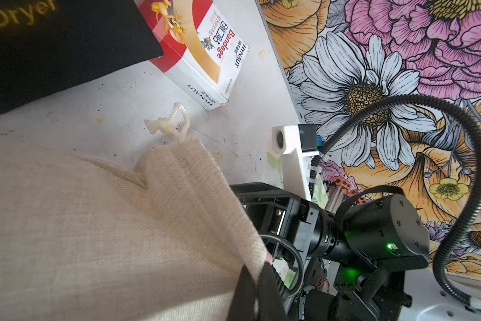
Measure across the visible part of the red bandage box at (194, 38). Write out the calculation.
True span ~ 11.5 cm
Opposite edges: (157, 67), (223, 16)
Apparent span = sqrt((223 - 157)**2 + (67 - 16)**2) = 83 px
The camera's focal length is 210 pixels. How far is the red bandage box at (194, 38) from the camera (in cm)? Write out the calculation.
Distance from the camera = focal length * true span / apparent span = 210 * 11.5 / 83 = 29.1 cm
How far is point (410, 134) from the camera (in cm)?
48.0
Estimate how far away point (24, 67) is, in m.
0.18
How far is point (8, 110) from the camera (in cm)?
17.4
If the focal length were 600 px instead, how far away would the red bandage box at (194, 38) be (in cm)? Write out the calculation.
Distance from the camera = focal length * true span / apparent span = 600 * 11.5 / 83 = 83.1 cm
